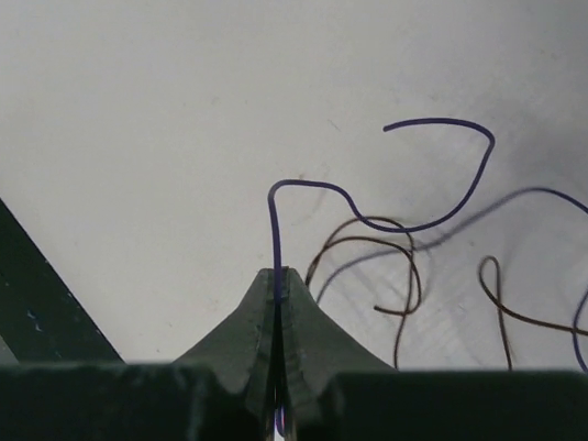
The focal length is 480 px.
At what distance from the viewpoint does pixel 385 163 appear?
25.6 centimetres

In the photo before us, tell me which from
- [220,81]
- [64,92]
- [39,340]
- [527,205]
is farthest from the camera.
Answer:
[39,340]

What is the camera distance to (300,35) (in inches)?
10.38

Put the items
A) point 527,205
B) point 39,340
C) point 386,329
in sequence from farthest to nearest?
point 39,340 > point 386,329 > point 527,205

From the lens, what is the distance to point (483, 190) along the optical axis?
0.771ft

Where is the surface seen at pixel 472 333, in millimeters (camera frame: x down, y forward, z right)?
(59, 251, 94)

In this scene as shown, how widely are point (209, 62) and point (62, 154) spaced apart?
0.170 metres

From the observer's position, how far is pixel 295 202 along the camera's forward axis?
287mm

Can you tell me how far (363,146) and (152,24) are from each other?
16.9 centimetres

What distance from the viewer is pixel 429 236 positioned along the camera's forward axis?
252 millimetres

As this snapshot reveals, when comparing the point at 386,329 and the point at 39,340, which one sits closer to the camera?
the point at 386,329

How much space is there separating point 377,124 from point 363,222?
0.055m

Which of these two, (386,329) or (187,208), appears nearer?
(386,329)

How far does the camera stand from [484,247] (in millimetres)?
240

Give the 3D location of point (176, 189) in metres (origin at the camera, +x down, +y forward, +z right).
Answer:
(-0.022, 0.330, -0.084)

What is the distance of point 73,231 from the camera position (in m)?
0.394

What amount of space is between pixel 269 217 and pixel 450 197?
0.110m

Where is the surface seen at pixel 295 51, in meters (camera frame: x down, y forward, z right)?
(-0.097, 0.267, 0.000)

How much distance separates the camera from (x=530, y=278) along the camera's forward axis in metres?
0.233

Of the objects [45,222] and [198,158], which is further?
[45,222]

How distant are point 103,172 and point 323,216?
0.188 meters

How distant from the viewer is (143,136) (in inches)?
13.21

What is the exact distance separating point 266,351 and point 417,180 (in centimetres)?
18.7
